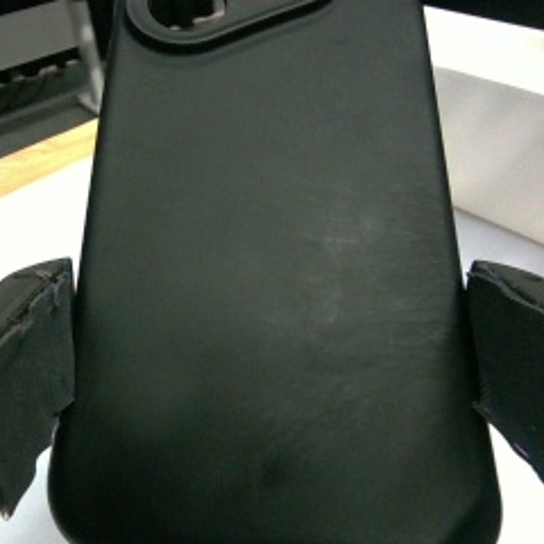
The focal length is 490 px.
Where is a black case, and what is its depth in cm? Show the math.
Location: (270, 425)
Edge pixels: (82, 272), (459, 272)
Apparent size = 459 - 82 = 377 px
Physical size ~ 6.9 cm
Depth = focal length * physical size / apparent size = 490 * 6.9 / 377 = 9.0 cm
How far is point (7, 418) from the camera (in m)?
0.069
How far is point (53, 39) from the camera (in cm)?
165.9
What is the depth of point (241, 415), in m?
0.082
